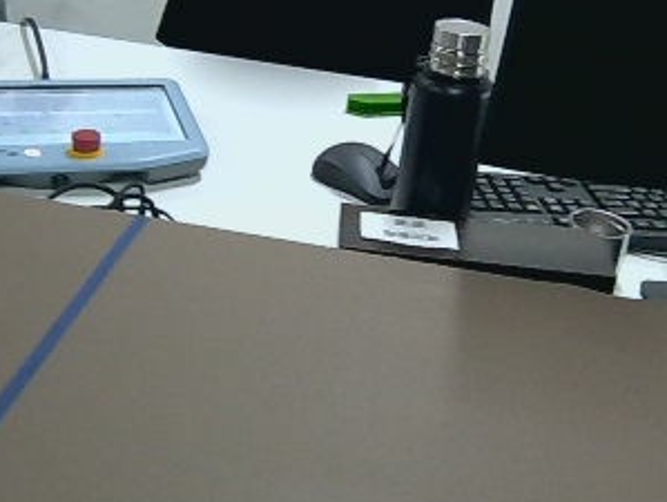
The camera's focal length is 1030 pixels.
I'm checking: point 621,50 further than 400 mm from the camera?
Yes
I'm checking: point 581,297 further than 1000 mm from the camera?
No
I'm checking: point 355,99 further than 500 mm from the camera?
Yes
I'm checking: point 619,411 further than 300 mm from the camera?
Yes
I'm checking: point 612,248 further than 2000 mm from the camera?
No
